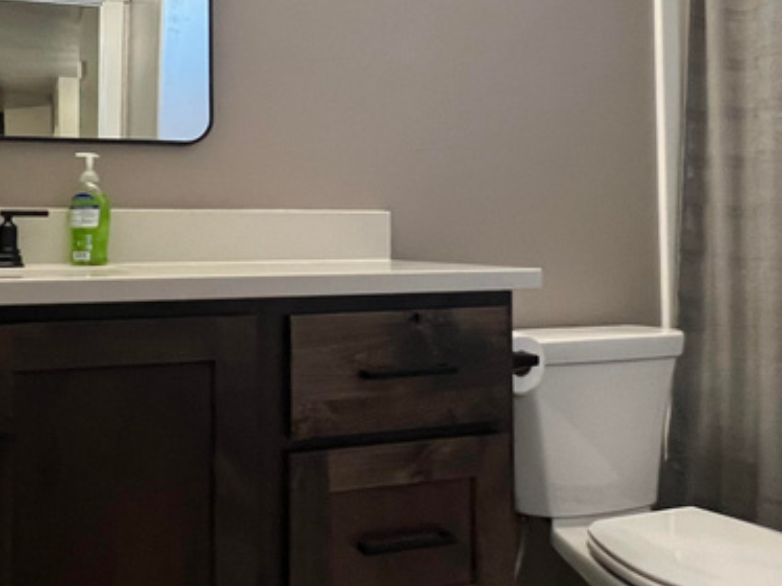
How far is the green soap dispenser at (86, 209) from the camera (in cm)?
149.1
